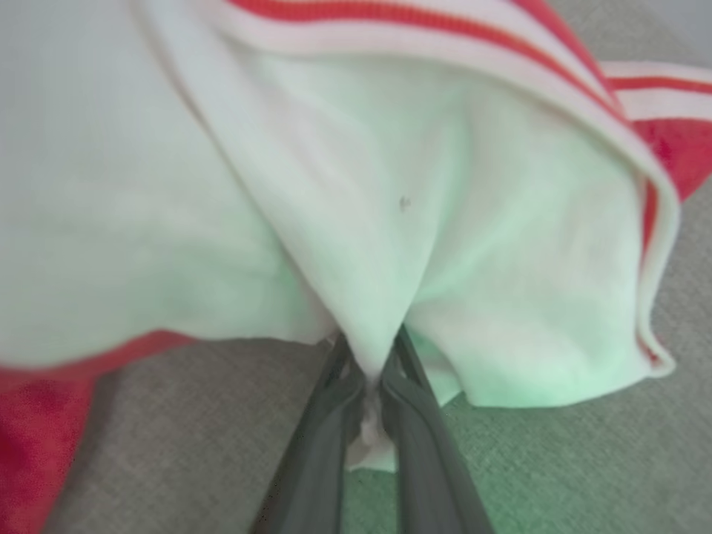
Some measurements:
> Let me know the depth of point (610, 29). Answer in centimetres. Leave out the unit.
14.1
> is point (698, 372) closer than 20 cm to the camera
yes
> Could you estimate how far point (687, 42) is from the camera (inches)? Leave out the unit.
5.9
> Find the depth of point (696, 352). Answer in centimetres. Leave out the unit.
11.3
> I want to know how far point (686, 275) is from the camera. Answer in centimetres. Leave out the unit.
11.8
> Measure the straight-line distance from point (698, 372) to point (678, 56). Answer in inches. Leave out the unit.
5.1
